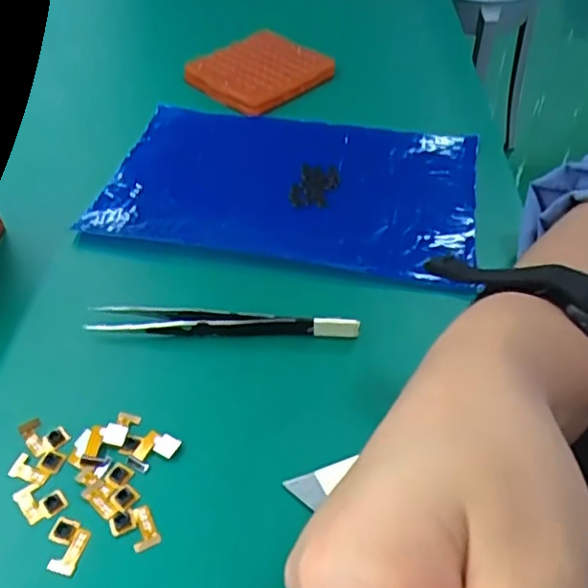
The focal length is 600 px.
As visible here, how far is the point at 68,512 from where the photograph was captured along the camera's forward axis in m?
0.224

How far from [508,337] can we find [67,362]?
0.646 ft

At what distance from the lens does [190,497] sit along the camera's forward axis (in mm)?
230

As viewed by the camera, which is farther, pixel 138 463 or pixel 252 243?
pixel 252 243

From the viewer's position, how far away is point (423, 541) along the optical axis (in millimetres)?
116

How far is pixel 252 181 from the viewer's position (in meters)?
0.431

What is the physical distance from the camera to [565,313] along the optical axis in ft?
0.635

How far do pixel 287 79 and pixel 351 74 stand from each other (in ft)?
1.299

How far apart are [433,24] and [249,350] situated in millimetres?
361

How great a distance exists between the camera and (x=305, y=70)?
1.483 feet

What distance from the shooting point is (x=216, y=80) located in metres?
0.440

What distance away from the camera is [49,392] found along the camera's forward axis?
0.861 ft

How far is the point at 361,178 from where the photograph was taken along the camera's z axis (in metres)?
0.378

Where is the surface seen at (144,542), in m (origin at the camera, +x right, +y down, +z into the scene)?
(-0.055, 0.091, 0.218)

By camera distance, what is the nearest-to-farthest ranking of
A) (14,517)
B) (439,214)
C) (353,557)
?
(353,557), (14,517), (439,214)

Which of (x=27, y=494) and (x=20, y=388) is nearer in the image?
(x=27, y=494)

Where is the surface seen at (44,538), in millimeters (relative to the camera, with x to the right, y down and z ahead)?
(-91, 90, 218)

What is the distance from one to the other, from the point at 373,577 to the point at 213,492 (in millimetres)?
130

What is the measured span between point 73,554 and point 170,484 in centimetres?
4.1

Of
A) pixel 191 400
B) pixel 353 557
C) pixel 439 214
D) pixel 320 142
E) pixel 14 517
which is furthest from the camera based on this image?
pixel 320 142

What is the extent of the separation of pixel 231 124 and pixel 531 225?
218 millimetres

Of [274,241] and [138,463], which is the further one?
[274,241]

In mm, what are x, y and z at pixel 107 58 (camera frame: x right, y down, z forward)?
(-211, -266, 673)
